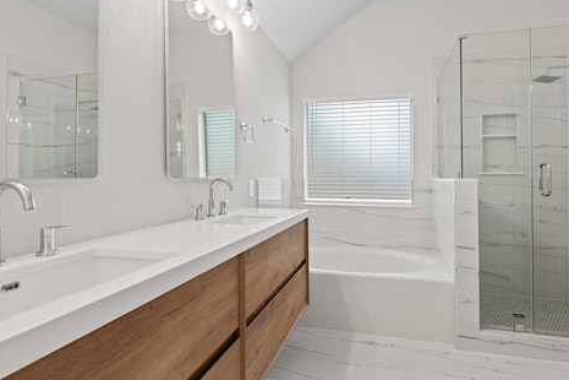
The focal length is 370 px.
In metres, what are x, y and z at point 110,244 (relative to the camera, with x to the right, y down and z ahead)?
(-0.51, 0.16, 1.11)

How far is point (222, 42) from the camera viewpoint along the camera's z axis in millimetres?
2124

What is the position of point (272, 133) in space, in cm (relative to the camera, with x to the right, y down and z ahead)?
(-9, -47, 302)

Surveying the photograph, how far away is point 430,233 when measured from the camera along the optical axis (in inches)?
123

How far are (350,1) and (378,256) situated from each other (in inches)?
86.9

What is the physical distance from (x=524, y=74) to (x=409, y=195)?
129 centimetres

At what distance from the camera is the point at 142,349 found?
73 cm

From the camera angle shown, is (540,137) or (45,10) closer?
(45,10)

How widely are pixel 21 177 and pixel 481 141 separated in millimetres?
2609

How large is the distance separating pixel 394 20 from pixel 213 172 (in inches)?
92.5

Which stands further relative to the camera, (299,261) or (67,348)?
(299,261)

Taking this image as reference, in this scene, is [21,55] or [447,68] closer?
[21,55]

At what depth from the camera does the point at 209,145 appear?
6.46 feet

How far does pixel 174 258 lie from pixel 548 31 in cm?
284

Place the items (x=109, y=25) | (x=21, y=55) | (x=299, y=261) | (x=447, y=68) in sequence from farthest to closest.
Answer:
(x=447, y=68)
(x=299, y=261)
(x=109, y=25)
(x=21, y=55)

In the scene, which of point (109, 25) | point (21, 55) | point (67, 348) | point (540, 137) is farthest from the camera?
point (540, 137)

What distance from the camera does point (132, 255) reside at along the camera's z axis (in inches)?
39.0

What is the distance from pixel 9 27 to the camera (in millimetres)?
961

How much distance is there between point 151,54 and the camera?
1.54 metres

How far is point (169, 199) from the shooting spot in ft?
5.42

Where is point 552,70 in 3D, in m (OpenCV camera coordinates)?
(1.84, -0.82, 2.41)

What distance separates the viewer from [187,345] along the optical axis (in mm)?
871

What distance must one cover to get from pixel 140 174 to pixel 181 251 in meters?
0.62
